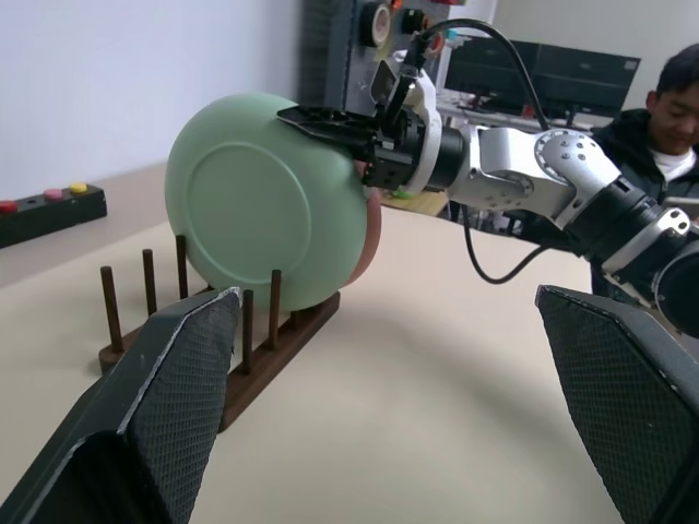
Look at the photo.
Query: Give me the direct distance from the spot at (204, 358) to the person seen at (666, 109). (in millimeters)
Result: roughly 1220 mm
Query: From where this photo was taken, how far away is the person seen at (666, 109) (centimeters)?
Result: Its depth is about 96.7 cm.
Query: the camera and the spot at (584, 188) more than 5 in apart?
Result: yep
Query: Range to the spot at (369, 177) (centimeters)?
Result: The depth is 33.3 cm.
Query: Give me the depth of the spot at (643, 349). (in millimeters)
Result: 67 mm, roughly.
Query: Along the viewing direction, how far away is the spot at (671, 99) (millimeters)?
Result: The camera is 957 mm from the spot at (671, 99).
